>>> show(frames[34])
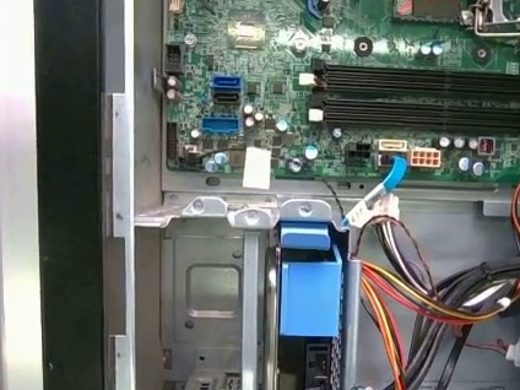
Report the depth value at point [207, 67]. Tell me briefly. The distance from the camera to point [207, 67] is 30.9 centimetres.
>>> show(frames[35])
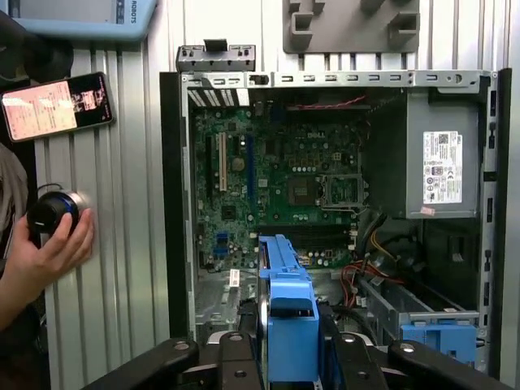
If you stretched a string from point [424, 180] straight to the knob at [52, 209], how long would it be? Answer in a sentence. The straight-line distance between point [424, 180] and the knob at [52, 209] is 49.0 centimetres.
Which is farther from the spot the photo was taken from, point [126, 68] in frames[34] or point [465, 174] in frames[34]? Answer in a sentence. Between point [126, 68] in frames[34] and point [465, 174] in frames[34], the more distant from the lens is point [465, 174] in frames[34].
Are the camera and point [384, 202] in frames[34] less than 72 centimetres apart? yep
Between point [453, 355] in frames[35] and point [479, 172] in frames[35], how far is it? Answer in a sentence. The straight-line distance between point [479, 172] in frames[35] and point [453, 355] in frames[35] is 20.3 centimetres.
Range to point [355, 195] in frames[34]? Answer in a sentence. Along the camera's viewing axis, point [355, 195] in frames[34] is 32.1 centimetres out.
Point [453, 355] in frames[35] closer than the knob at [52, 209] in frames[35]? yep
